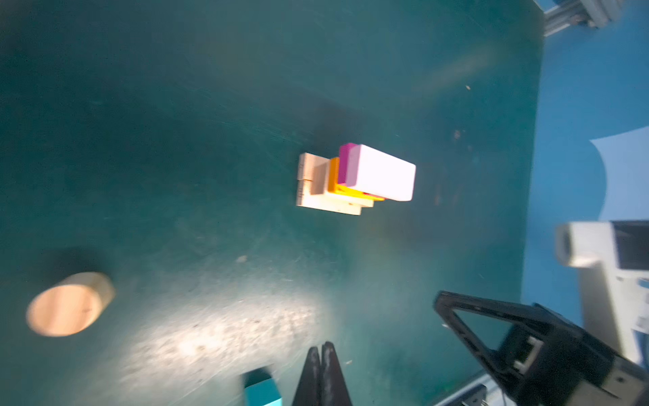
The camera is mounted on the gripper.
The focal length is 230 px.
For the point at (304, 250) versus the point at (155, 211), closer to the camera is the point at (155, 211).
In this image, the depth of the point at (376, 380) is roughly thirty-two centimetres.
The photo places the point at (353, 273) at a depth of twenty-eight centimetres.
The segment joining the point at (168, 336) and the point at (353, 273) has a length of nineteen centimetres.
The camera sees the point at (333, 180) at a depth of twenty centimetres.
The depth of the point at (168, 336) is nineteen centimetres.
